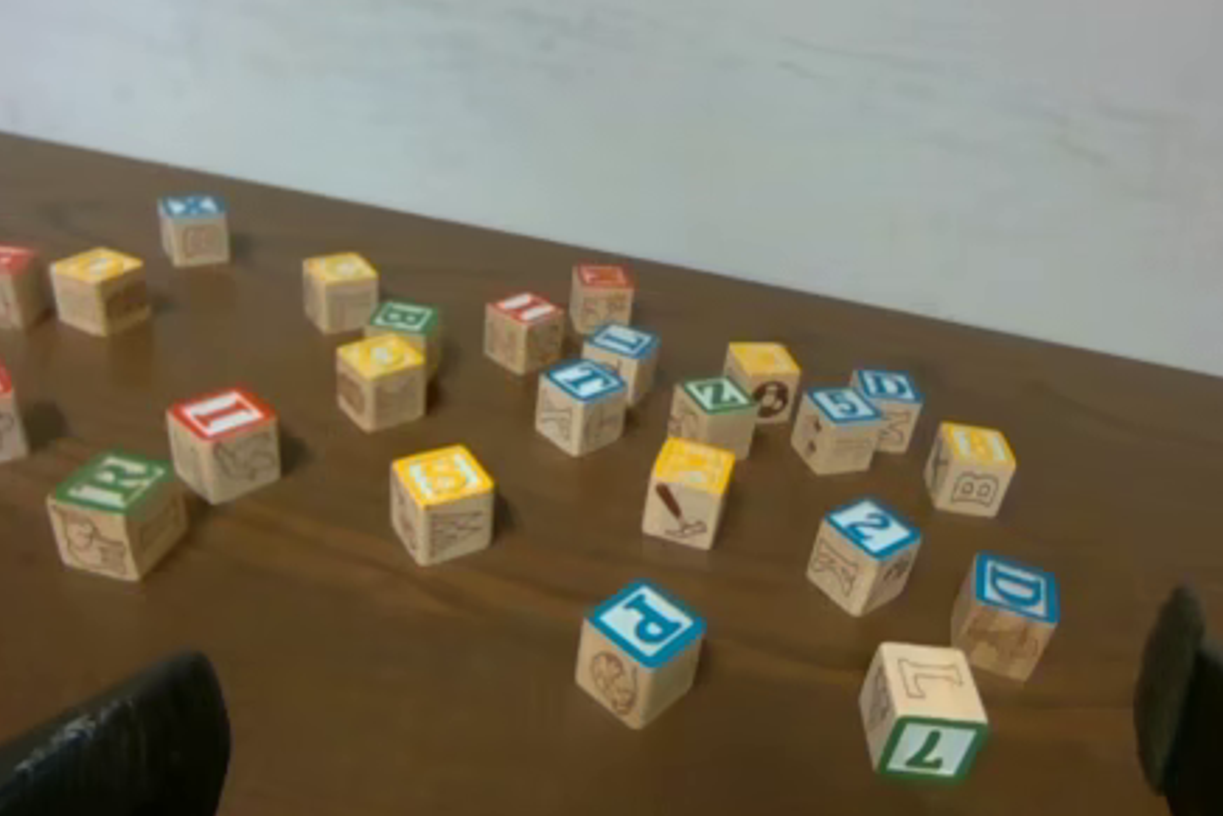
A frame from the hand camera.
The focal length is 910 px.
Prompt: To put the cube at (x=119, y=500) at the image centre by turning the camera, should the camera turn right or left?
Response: left

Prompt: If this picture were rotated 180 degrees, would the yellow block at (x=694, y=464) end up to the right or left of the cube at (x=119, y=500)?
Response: left

